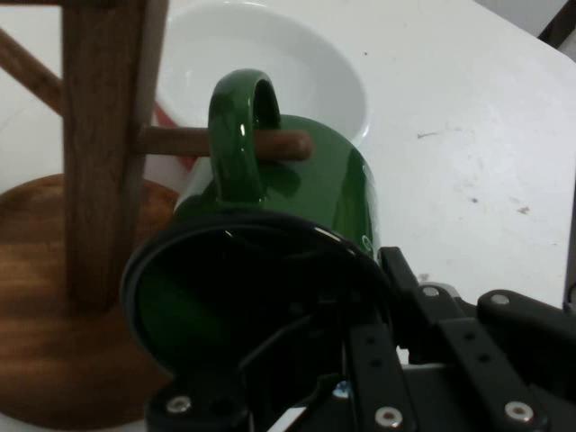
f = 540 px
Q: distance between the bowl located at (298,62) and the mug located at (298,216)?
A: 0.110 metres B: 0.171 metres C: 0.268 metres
C: 0.268 metres
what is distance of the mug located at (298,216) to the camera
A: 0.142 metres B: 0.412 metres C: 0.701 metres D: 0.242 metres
A: 0.142 metres
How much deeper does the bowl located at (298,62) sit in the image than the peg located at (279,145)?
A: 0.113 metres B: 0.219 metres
B: 0.219 metres
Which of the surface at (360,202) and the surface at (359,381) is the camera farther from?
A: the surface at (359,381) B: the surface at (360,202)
B: the surface at (360,202)
